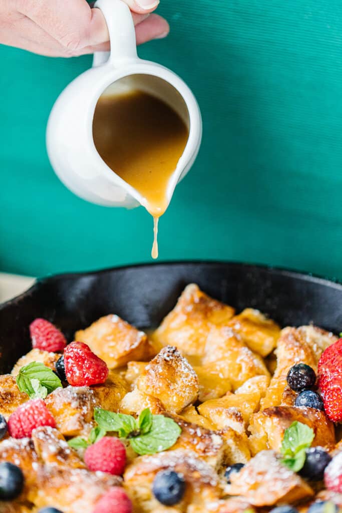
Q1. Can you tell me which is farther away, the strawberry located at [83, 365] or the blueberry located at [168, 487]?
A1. the strawberry

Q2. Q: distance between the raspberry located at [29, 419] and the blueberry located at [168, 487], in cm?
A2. 7.8 cm

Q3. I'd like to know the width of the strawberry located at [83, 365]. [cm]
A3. 2.6 cm

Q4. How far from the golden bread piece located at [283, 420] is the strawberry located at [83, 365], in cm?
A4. 10.3 cm

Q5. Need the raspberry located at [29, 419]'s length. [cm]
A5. 2.1 cm

